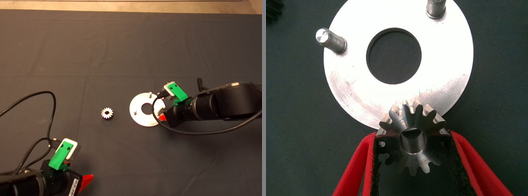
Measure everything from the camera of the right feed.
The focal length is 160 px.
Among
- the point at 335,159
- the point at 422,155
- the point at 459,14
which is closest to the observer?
the point at 422,155

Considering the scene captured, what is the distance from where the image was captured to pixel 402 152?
0.288ft

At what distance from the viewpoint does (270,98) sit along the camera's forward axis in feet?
0.538

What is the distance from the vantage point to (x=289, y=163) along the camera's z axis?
0.534ft

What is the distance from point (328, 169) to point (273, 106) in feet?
0.289

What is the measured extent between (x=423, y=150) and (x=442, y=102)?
2.29 inches

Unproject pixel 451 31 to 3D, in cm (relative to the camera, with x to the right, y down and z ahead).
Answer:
(4.5, -5.7, 13.0)

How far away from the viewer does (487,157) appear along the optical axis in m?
0.137

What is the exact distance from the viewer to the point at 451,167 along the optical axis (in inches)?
3.22

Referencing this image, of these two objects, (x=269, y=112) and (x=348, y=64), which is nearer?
(x=348, y=64)

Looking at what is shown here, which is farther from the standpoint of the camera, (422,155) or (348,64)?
(348,64)

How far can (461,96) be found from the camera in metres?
0.137

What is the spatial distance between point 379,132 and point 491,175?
56 millimetres

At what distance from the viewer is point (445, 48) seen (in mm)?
131

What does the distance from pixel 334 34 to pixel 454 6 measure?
0.100 metres

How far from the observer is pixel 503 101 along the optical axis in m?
0.133

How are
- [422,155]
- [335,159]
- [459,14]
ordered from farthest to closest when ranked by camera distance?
1. [335,159]
2. [459,14]
3. [422,155]

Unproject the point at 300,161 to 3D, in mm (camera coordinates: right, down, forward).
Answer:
(-100, 63, 161)

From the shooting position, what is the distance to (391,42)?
0.472ft

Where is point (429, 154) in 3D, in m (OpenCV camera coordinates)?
(0.018, 0.030, 0.088)

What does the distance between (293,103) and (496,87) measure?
194 mm

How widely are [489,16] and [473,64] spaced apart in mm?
43

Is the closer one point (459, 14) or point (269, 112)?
point (459, 14)
